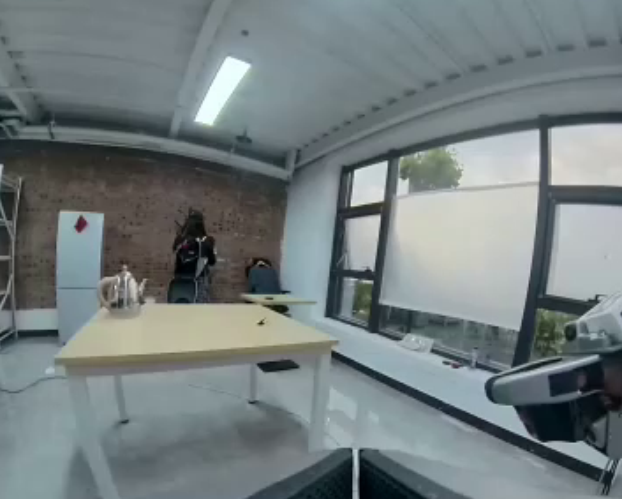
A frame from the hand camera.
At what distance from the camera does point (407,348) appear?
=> That's 2333 millimeters.
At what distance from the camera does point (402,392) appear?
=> That's 2077 millimeters.
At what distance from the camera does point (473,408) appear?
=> That's 1499 millimeters.
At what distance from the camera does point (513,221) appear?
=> That's 1823 millimeters.
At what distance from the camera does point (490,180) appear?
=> That's 2066 millimeters.
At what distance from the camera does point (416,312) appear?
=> That's 2535 millimeters.
